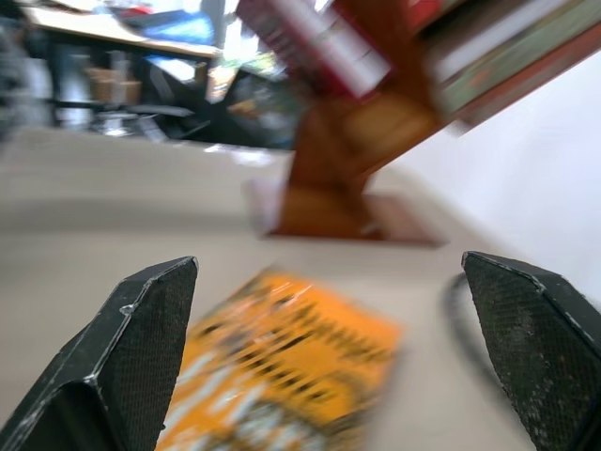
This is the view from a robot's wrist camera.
Measured from the camera, the spot at (322,388) is 262 millimeters away.
From where the picture was taken, the spot at (542,363) is about 70 millimeters away.
The spot at (207,432) lies at roughly 223 millimeters from the camera.
The spot at (575,421) sits 62 millimeters from the camera.
Depth-wise, of the spot at (381,365) and the spot at (274,284), the nearer is the spot at (381,365).
Relative to the camera, the spot at (254,232) sits at a depth of 479 millimeters.
